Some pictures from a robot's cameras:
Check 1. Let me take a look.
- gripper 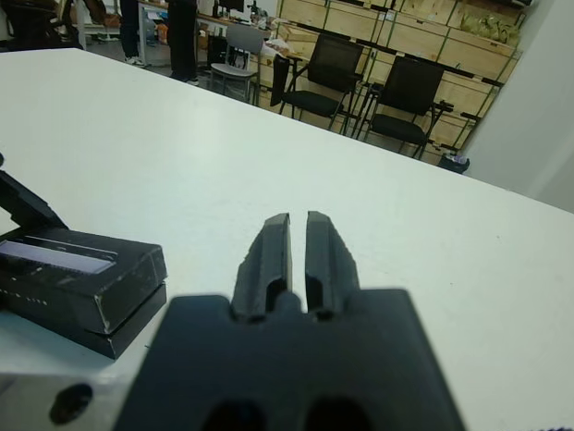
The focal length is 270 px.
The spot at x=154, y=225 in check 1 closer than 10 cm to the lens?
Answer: No.
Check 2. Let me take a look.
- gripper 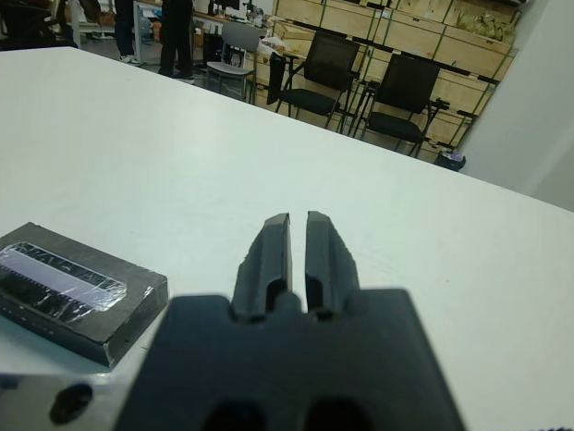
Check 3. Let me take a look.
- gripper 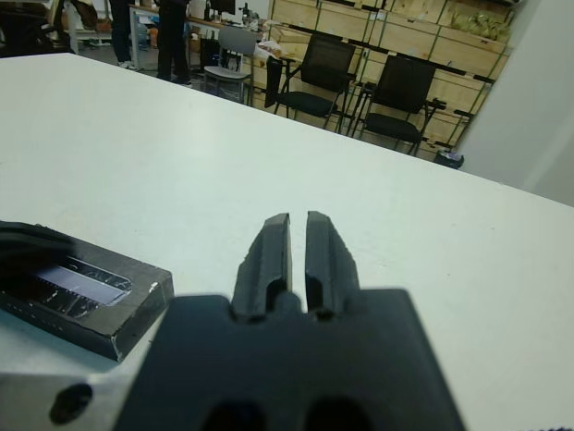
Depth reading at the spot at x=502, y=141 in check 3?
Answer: Approximately 207.0 cm.
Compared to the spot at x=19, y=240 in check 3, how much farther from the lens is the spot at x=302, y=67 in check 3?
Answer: Approximately 231.2 cm.
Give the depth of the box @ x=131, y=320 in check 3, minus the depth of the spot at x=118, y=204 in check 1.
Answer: -11.5 cm.
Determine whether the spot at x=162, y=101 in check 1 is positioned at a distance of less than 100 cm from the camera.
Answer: Yes.
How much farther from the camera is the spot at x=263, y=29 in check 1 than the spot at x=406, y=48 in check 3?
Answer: 63.3 cm.
